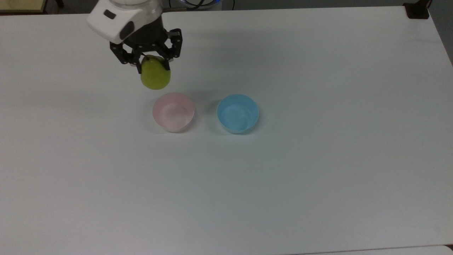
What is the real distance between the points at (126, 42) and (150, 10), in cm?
11.9
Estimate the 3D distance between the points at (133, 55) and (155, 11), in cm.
14.4
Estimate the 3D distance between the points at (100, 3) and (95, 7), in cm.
1.0
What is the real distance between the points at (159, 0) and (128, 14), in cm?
5.9
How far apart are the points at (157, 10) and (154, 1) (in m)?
0.021
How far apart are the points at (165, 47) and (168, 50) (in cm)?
0.9
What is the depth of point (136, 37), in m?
0.559
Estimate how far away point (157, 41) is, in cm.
61.7
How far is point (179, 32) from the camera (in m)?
0.627
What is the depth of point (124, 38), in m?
0.506
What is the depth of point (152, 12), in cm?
51.7
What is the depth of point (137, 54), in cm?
62.9
